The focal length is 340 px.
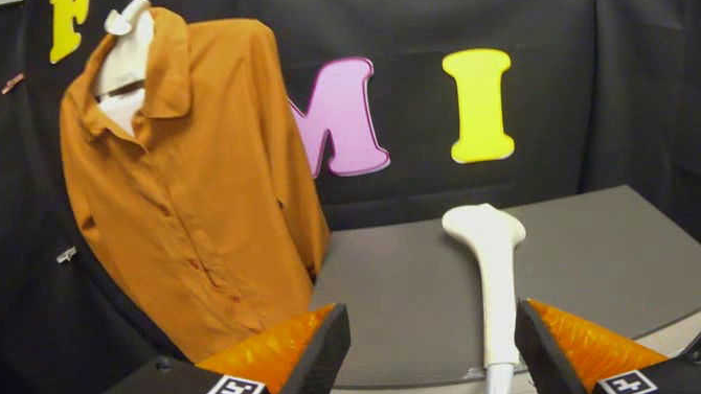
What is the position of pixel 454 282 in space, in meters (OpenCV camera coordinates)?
(0.116, 0.117, 0.374)

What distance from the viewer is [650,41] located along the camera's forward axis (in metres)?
0.452

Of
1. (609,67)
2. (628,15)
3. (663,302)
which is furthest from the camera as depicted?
(609,67)

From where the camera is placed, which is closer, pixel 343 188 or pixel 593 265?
pixel 593 265

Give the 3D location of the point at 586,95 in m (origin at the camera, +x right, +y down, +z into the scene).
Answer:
(0.588, -0.293, 0.682)

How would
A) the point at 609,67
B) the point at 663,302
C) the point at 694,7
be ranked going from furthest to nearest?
the point at 609,67
the point at 694,7
the point at 663,302

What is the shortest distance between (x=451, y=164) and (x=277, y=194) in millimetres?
540

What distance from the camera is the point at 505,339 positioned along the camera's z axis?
0.836ft

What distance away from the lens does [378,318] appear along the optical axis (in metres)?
0.354

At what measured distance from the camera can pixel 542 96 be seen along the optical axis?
2.295 feet

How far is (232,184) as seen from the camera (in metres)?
0.394

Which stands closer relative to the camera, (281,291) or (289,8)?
(281,291)

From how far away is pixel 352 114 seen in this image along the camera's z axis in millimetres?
775

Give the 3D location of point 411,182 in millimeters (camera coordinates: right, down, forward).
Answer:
(152, -41, 844)

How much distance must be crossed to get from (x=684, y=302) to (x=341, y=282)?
1.323 ft

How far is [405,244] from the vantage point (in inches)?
18.56

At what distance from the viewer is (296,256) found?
0.424 metres

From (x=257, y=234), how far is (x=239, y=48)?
0.250 metres

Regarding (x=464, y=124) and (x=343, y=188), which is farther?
(x=343, y=188)

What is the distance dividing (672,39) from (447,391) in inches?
32.12

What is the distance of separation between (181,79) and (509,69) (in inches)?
26.87

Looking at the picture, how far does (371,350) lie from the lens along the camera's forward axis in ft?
1.021

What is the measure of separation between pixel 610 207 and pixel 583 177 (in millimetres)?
502
